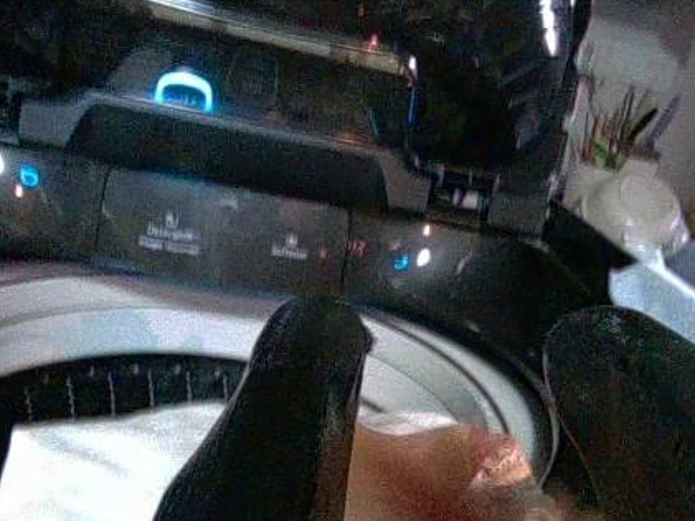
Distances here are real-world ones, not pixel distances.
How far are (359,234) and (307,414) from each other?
48.5 centimetres

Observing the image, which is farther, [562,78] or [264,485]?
[562,78]

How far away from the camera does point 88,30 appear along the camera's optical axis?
0.482m

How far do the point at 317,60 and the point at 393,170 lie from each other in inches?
3.98

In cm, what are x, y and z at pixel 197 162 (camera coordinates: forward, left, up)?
(52.6, 11.4, 7.5)

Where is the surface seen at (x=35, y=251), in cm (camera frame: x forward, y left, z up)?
(53.3, 23.8, 0.6)

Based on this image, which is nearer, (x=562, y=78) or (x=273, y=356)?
(x=273, y=356)

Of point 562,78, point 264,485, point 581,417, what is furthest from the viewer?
point 562,78

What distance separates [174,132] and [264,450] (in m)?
0.482

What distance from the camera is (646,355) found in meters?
0.077

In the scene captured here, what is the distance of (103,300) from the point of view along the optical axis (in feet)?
1.887

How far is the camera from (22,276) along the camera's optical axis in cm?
54.2

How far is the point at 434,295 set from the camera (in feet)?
1.863

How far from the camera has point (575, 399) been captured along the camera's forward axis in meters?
0.088

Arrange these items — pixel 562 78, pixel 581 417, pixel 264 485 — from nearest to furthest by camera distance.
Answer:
pixel 264 485, pixel 581 417, pixel 562 78

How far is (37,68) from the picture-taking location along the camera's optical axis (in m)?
0.486

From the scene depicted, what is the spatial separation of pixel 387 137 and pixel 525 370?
209 mm

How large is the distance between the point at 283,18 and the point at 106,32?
122mm

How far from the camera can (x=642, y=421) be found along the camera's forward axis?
71 mm

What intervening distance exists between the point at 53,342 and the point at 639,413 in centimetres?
58.3

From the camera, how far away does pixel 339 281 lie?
56.5cm

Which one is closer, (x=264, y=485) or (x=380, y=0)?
(x=264, y=485)

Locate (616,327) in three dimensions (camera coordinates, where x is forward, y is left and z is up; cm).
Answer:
(8.8, -3.7, -0.9)
